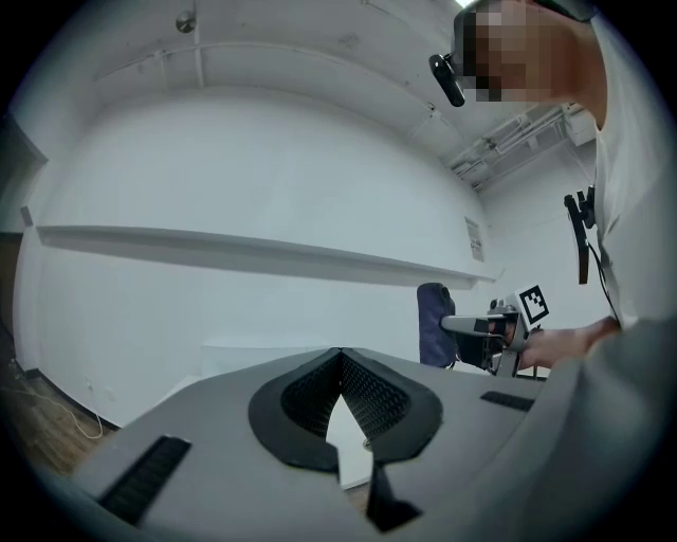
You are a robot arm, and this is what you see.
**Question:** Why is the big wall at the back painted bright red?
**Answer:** It isn't red; it's white.

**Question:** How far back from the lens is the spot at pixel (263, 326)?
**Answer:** About 849 mm.

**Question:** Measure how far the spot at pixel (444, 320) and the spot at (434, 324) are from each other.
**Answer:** About 19 mm.

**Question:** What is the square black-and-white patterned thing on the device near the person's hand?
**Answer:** Marker

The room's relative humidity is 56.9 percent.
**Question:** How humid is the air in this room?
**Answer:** The relative humidity in the room is 56.9 percent.

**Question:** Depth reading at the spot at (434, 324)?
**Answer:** About 234 mm.

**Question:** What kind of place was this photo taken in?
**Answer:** A plain, white-walled indoor room.

